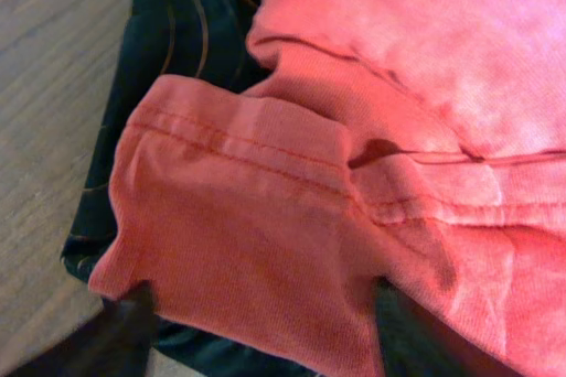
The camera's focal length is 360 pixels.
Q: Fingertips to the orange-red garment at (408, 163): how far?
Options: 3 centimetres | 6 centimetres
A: 6 centimetres
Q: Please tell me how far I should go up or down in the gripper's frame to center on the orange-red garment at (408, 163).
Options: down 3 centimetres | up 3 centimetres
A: up 3 centimetres
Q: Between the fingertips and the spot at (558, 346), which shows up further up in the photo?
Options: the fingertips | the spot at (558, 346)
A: the fingertips
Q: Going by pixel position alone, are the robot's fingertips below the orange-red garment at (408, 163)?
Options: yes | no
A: yes
